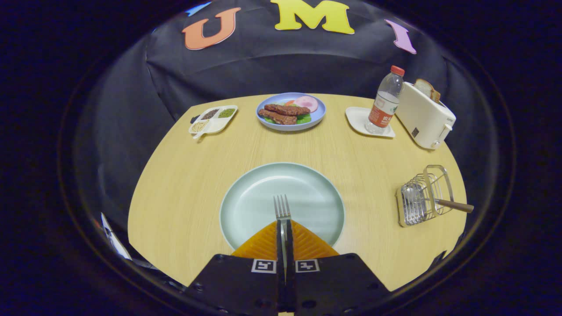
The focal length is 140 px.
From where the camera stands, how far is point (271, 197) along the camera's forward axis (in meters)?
0.244

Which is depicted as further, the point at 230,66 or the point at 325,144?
the point at 230,66

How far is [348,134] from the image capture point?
1.121 ft

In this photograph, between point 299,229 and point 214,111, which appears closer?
point 299,229

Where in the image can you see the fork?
(282,210)

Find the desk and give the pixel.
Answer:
[184,176]

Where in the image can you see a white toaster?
(423,115)

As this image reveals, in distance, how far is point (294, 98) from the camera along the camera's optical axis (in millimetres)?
449

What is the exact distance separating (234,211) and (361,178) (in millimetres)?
255

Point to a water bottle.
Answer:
(385, 102)

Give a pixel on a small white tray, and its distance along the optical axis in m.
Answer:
[358,119], 0.374 m

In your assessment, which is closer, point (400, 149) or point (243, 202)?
point (243, 202)

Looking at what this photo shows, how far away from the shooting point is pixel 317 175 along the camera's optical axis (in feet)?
0.807

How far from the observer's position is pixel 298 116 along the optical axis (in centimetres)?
37.3

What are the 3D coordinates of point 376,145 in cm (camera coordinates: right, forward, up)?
(23.4, 30.9, 4.5)

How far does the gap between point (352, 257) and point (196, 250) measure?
27.6 centimetres

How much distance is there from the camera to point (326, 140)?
0.336 meters

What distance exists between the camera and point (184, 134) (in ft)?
1.355

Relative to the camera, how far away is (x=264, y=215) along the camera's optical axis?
222mm

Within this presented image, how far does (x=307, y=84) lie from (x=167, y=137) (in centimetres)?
67.6

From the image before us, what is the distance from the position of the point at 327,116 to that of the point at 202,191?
40.7cm

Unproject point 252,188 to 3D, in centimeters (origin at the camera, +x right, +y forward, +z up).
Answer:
(-6.0, 25.4, -5.9)

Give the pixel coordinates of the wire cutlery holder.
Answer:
(423, 198)
